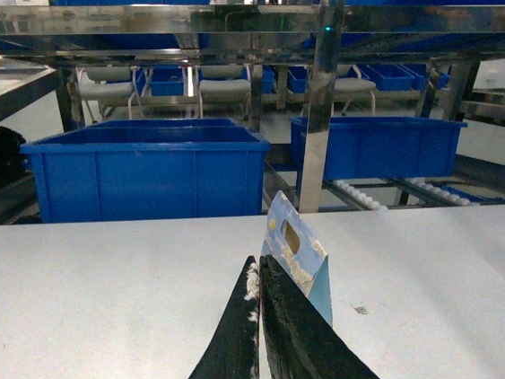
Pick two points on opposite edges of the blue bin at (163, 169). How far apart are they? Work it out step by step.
True size ≈ 43.7 cm
Endpoints: (34, 173), (262, 166)
Size in the image = √((262 - 34)² + (173 - 166)²) = 228 px
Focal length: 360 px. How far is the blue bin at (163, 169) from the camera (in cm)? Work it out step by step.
Depth = focal length × true size / size in the image = 360 × 43.7 / 228 = 69.0 cm
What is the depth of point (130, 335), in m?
0.43
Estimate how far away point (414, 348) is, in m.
0.41
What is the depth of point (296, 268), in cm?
35.5
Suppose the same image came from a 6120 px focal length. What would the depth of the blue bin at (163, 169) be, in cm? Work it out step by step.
Depth = focal length × true size / size in the image = 6120 × 43.7 / 228 = 1173.0 cm
